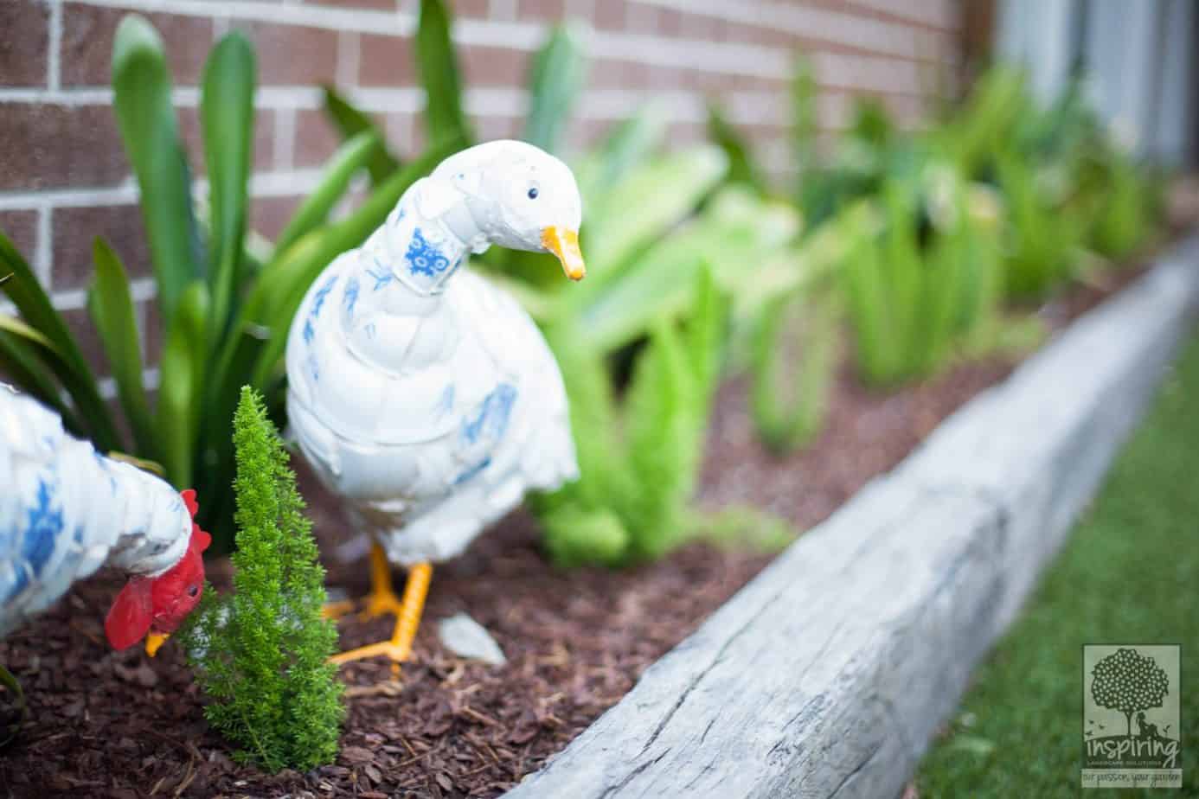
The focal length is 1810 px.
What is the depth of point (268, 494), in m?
1.213
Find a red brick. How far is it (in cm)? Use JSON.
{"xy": [292, 54], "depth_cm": 185.4}
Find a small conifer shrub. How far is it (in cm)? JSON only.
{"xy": [267, 617], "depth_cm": 122.9}
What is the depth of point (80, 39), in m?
1.566
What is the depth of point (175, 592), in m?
1.228
